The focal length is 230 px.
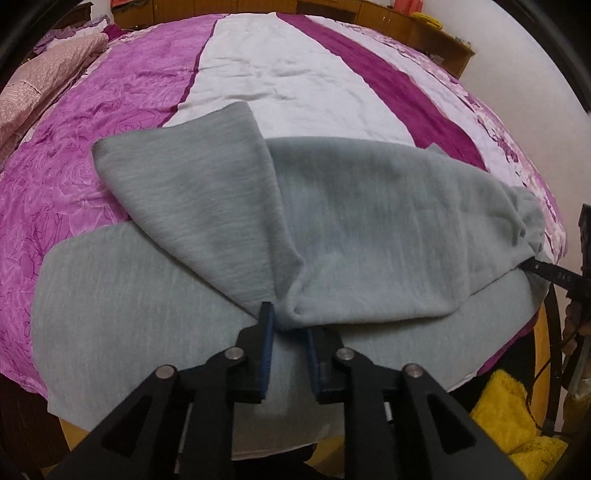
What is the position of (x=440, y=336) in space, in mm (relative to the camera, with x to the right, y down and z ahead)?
(108, 59, 121)

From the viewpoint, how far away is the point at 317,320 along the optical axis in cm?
10.4

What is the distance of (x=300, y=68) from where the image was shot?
27.7 centimetres

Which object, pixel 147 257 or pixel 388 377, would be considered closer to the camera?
pixel 388 377

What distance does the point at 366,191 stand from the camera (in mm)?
132

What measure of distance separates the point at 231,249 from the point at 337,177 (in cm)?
7.7

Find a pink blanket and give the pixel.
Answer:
(37, 81)

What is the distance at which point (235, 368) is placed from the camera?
0.072 m

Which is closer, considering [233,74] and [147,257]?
[147,257]

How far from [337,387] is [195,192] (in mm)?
128

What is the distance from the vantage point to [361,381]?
2.48 inches

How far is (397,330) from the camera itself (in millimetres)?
122

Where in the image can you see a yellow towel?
(517,413)

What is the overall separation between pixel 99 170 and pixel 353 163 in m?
0.190

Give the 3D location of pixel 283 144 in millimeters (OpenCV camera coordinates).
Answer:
(-1, -69, 134)

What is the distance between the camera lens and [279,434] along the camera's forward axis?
0.293 ft

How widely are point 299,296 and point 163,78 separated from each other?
1.320 feet

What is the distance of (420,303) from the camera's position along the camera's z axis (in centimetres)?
12.1

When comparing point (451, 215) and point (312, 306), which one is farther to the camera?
point (451, 215)
